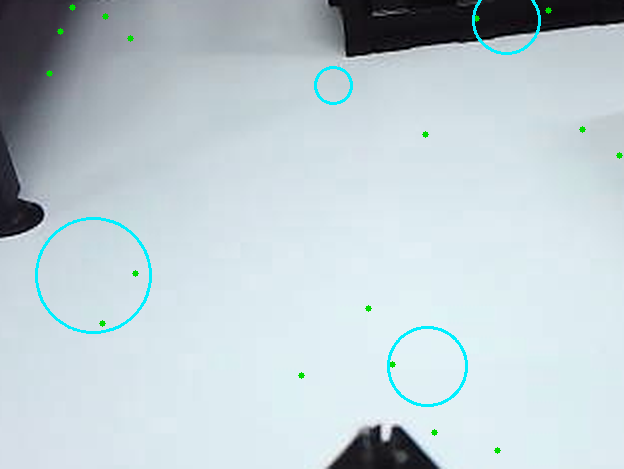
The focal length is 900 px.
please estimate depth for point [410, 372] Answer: 30.0cm.
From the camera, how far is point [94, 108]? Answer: 52.7cm.
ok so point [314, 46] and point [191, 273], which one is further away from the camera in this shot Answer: Point [314, 46].
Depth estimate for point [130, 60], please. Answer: 58.7cm.
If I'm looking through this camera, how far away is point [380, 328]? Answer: 32.3cm.
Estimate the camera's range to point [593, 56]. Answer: 52.4cm.
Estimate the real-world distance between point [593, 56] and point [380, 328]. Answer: 28.2cm.
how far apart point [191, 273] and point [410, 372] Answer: 11.1cm.
